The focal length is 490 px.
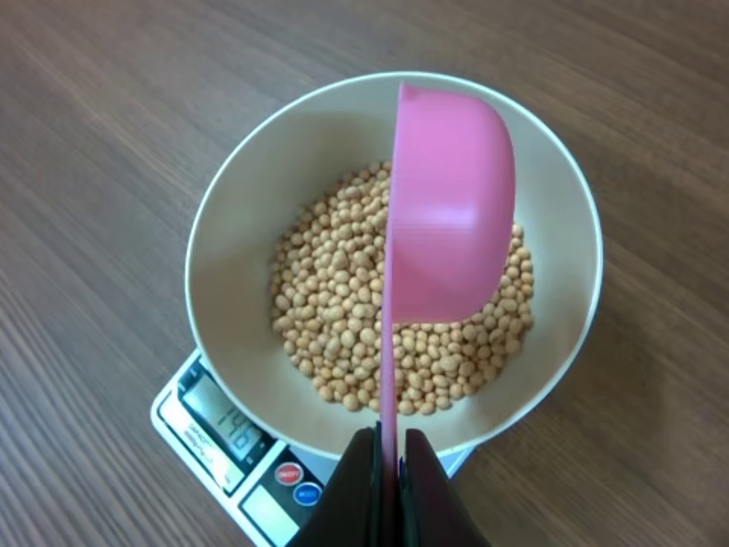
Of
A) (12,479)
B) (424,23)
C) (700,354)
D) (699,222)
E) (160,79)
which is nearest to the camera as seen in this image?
(700,354)

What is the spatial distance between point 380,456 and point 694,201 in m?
0.286

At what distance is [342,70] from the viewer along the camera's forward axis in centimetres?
36.3

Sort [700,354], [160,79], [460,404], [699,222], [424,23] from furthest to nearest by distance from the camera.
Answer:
[160,79] → [424,23] → [699,222] → [700,354] → [460,404]

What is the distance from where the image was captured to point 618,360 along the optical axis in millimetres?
258

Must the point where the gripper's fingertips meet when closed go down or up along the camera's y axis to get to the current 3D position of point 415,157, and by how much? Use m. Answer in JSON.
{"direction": "up", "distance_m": 0.060}

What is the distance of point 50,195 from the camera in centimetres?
37.6

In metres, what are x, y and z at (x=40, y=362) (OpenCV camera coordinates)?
(-0.210, 0.058, 0.329)

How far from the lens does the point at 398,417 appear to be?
0.227 meters

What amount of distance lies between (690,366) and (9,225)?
0.457 m

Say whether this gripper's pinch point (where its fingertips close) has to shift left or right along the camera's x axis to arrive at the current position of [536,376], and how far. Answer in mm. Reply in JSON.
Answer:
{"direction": "right", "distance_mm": 61}

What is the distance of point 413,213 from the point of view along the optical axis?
104 mm

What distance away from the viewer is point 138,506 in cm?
28.4

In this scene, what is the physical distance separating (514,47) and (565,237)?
0.659ft

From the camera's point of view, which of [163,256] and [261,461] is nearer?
[261,461]

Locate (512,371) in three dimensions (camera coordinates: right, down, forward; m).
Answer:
(0.065, 0.043, 0.213)

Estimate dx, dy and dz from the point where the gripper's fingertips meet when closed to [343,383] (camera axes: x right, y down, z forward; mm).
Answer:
(-14, 17, 138)

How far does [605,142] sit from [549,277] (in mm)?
138

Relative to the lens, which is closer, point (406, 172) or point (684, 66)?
point (406, 172)

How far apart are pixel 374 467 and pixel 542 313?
0.533 feet

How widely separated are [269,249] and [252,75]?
0.616 feet

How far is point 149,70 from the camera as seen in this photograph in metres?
0.401

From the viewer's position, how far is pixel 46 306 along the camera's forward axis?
34.3cm

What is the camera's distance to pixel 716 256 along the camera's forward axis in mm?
267

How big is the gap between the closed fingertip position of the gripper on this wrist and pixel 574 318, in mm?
115

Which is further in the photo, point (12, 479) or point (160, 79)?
point (160, 79)

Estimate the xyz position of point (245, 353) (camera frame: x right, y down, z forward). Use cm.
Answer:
(-5.2, 3.5, 21.8)
